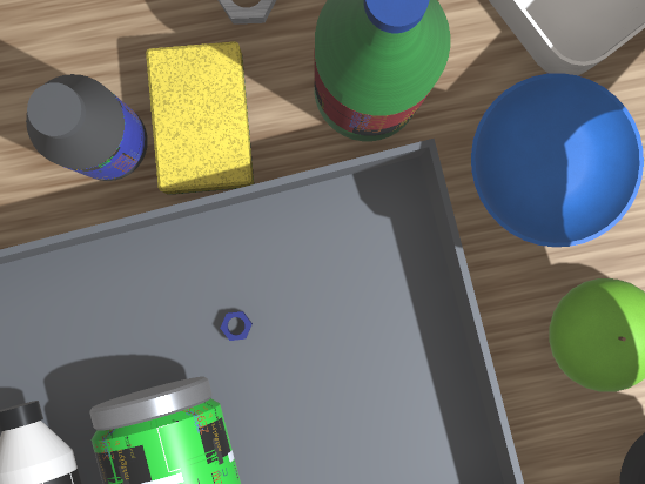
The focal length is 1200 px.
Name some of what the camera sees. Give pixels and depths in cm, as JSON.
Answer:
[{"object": "bowl", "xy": [557, 160], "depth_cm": 85.3}, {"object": "nut", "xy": [227, 330], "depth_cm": 83.9}, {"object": "bottle", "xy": [35, 477], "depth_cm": 79.1}]

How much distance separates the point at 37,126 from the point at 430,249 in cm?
30.1

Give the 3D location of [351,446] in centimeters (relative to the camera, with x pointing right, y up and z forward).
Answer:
(2.1, -14.5, 84.9)

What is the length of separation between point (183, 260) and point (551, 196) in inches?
10.42

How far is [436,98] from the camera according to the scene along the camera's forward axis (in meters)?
0.857

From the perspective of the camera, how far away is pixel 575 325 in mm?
793

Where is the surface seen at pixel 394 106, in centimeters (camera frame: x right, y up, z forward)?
(4.0, 7.6, 66.9)

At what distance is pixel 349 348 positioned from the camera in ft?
2.789

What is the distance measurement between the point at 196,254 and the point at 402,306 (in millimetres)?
150

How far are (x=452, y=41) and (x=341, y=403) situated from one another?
27.0cm

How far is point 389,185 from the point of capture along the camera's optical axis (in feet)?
2.797

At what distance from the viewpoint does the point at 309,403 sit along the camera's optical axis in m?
0.849

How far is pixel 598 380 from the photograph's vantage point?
795 mm

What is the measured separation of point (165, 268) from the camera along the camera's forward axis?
0.850 m

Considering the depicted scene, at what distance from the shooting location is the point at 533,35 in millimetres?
818
